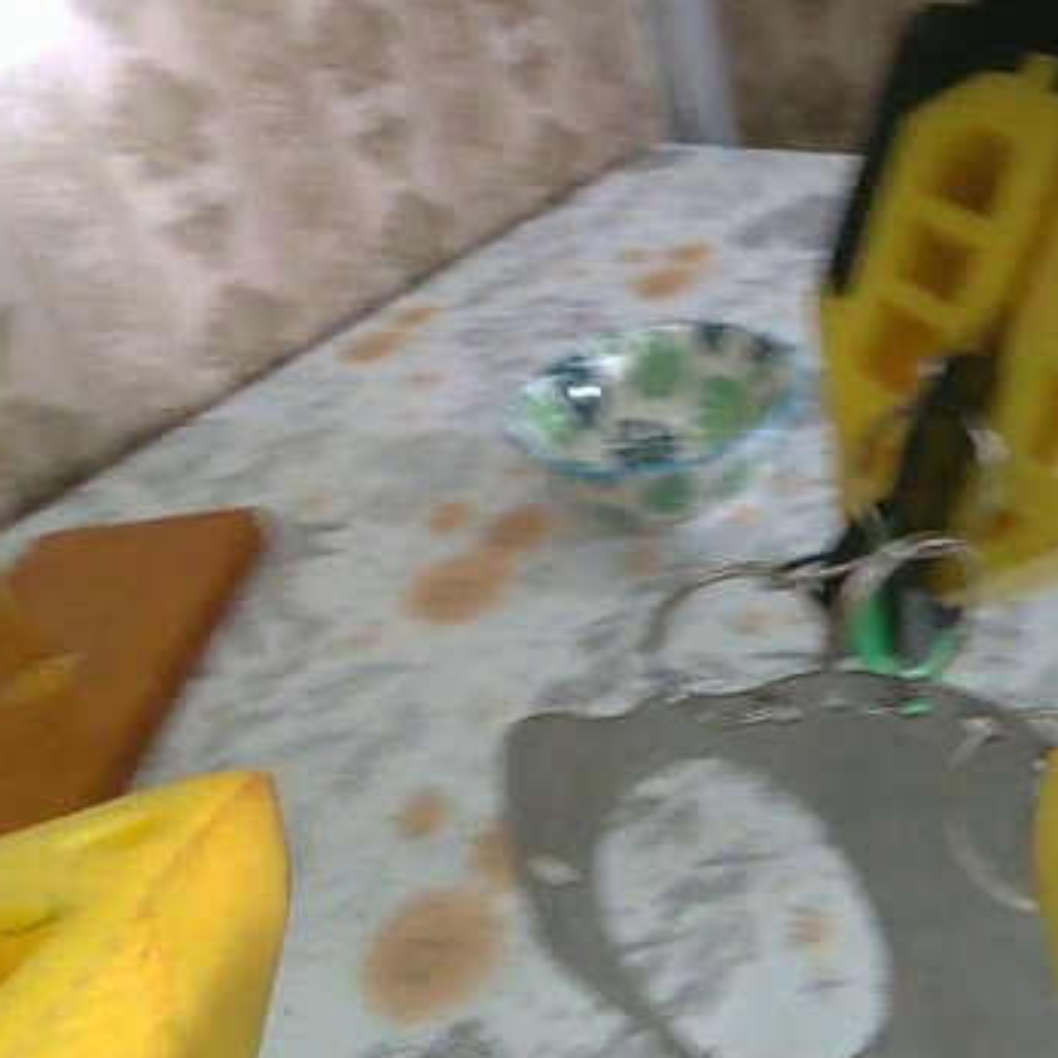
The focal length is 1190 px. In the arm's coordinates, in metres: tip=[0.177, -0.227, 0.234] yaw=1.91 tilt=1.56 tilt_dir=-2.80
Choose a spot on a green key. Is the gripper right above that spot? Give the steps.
Green key: at (900, 626)
Where the gripper would land: below the image
Offset right in the image ≈ 0.026 m
Offset up in the image ≈ 0.050 m
Image right, in the arm's axes = (cos(yaw), sin(yaw)) = (cos(1.91), sin(1.91)) = (-0.333, 0.943)
Image up, in the arm's axes = (-sin(yaw), cos(yaw)) = (-0.943, -0.333)
Move = offset right · image right + offset up · image up = 0.026 · (-0.333, 0.943) + 0.050 · (-0.943, -0.333) = (-0.056, 0.008) m
New position = tip + move = (0.177, -0.227) + (-0.056, 0.008) = (0.121, -0.219) m
Length of the move = √((-0.056)² + 0.008²) = 0.057 m
Lined up (within 0.02 m)? 0.057 ≥ 0.02, so no
